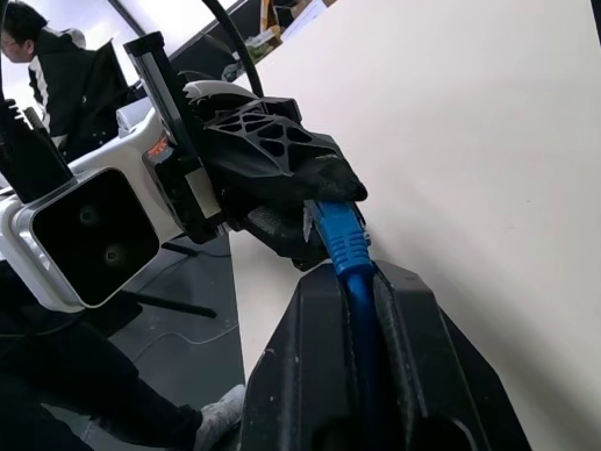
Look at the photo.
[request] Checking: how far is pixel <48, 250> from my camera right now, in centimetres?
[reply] About 15.6 cm.
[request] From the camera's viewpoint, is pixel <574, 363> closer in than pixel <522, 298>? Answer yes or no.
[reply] Yes.
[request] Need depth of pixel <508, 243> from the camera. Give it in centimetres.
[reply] About 21.7 cm.
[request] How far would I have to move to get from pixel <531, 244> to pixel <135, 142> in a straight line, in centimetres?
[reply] About 18.2 cm.
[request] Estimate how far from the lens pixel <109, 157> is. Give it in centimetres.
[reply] About 18.4 cm.
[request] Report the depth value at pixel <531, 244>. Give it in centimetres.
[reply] About 20.9 cm.
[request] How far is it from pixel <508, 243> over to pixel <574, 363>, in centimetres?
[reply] About 6.6 cm.
